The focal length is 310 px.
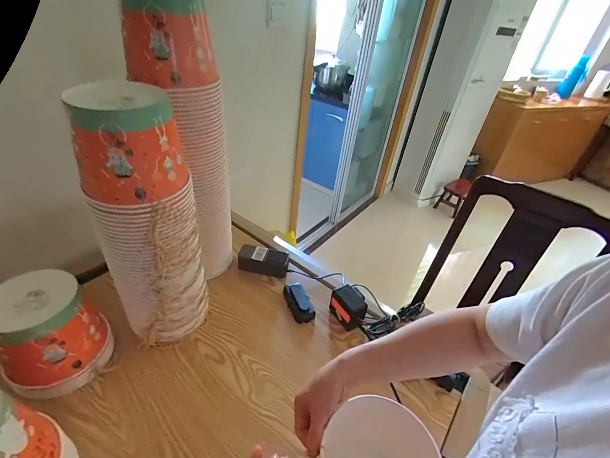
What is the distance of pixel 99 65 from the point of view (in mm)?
632

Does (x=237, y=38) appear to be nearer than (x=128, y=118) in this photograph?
No

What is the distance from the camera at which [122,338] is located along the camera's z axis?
2.042 ft

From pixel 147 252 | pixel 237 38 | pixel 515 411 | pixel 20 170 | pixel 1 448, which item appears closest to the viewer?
pixel 515 411

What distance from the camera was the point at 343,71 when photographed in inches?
91.94

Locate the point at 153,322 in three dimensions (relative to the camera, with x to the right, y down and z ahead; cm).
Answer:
(-28.8, 17.7, 59.5)

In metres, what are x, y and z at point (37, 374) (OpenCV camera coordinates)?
(-0.437, 0.239, 0.514)

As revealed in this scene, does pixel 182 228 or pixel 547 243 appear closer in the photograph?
pixel 182 228

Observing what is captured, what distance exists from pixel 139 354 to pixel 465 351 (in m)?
0.576

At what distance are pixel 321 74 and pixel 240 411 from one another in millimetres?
2263

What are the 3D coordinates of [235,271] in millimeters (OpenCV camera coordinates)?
(-185, 112, 833)

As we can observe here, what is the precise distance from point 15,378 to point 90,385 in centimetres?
10.8

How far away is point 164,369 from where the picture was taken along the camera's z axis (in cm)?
60.0

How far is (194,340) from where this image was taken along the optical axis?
66.0 centimetres

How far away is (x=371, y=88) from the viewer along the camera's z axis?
193.2cm

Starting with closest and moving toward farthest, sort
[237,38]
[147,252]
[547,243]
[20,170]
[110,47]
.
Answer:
[147,252], [110,47], [20,170], [547,243], [237,38]

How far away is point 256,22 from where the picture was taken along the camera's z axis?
3.749 ft

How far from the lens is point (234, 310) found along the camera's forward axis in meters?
0.730

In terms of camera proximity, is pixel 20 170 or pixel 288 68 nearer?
pixel 20 170

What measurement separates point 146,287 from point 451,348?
49.8cm

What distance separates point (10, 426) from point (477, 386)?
2.501 feet

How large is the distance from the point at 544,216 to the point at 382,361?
80.3 cm

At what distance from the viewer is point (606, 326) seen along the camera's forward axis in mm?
242
